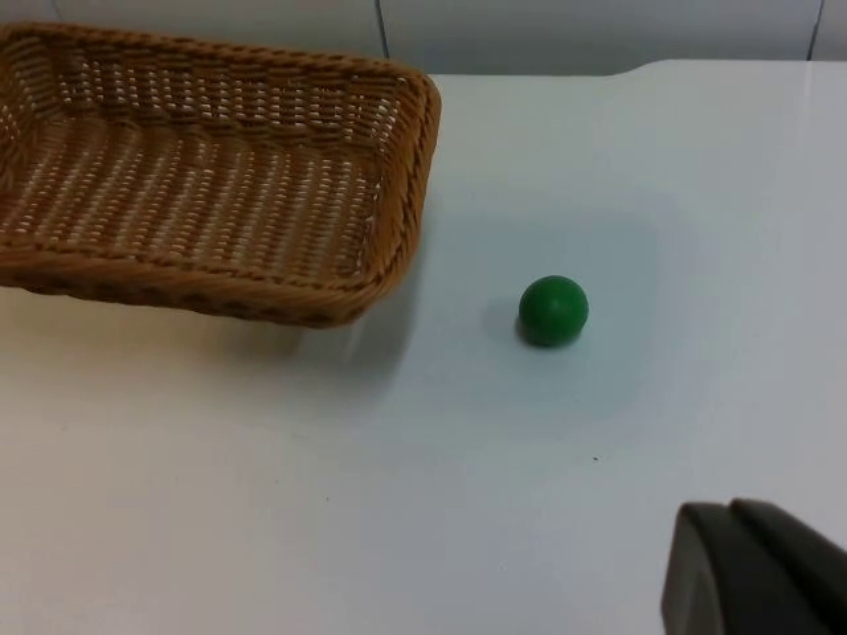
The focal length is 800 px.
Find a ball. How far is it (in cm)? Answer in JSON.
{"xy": [553, 310], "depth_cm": 49.6}
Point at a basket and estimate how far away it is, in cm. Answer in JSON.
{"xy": [200, 286], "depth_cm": 43.6}
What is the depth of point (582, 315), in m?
0.503
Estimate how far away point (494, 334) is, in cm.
53.3
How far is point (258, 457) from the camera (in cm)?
48.9
